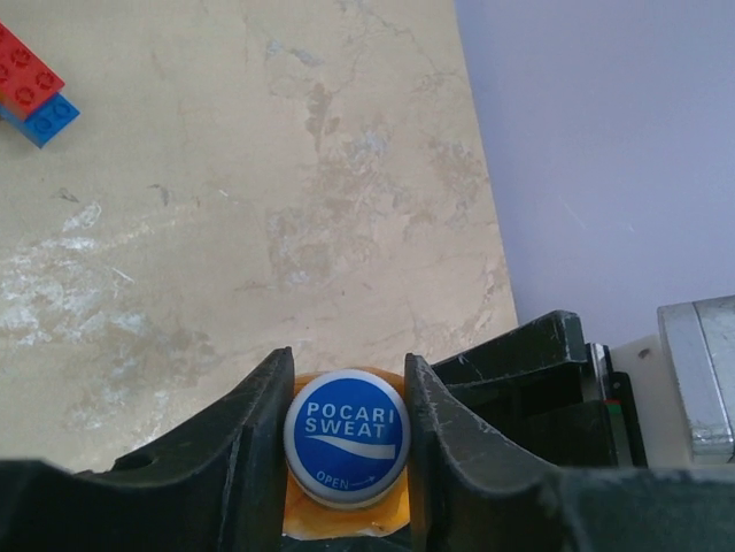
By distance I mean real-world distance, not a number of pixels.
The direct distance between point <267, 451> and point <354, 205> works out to 46.8 centimeters.
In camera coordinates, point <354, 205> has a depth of 55.4 centimeters.
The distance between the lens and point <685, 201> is 58.3 centimeters.
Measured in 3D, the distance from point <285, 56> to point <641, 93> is 41.9 centimeters.
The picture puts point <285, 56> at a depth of 50.0 centimeters.
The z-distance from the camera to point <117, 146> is 39.3 centimeters.
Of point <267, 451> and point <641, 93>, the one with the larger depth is point <641, 93>.
